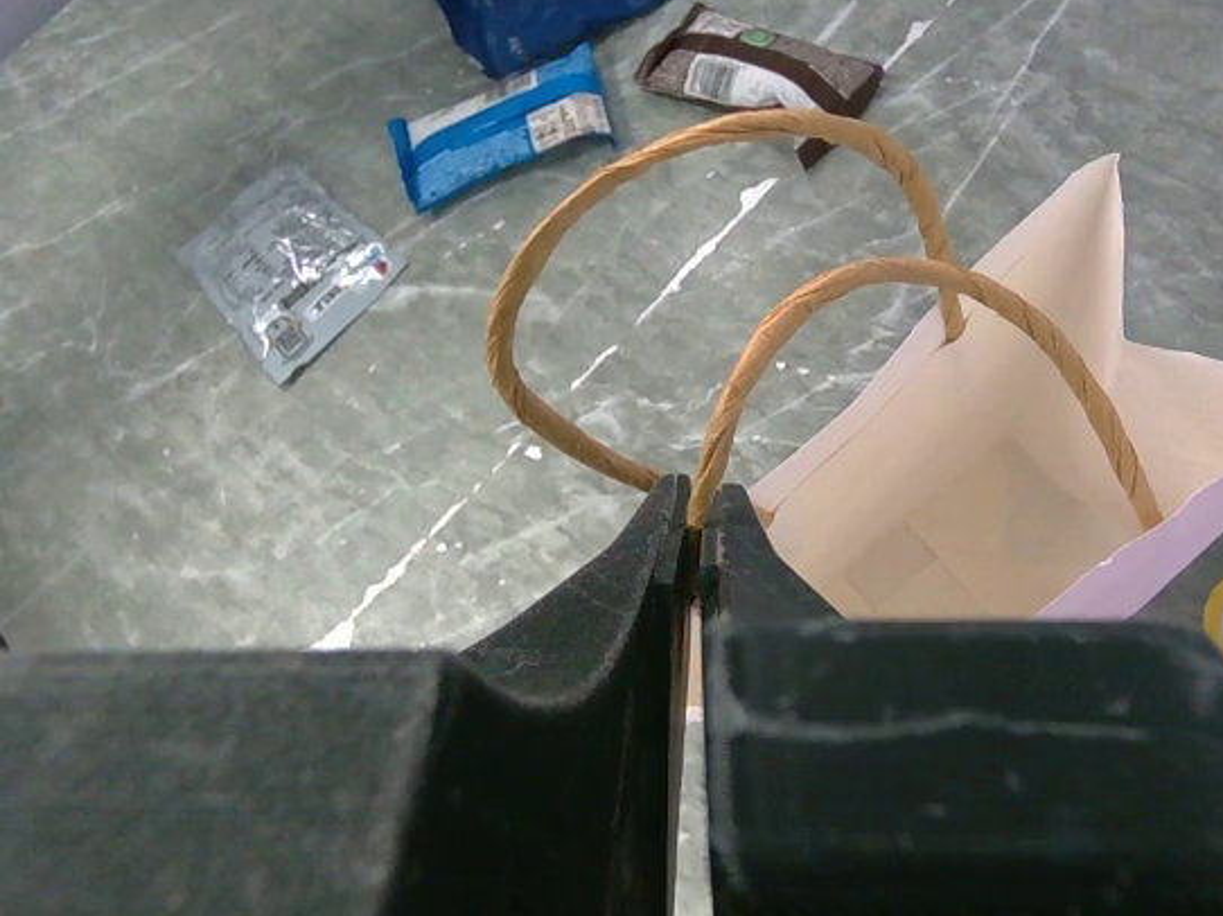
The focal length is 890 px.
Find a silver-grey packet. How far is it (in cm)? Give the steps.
Location: (287, 262)
Edges: (228, 321), (349, 209)
Apparent span = √((349 - 228)² + (321 - 209)²) = 165 px
Real span ≈ 8.8 cm
Distance = focal length × real span / apparent span = 890 × 8.8 / 165 = 47.5 cm
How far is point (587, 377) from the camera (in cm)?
42.1
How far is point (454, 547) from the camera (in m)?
0.406
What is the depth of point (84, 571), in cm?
44.6
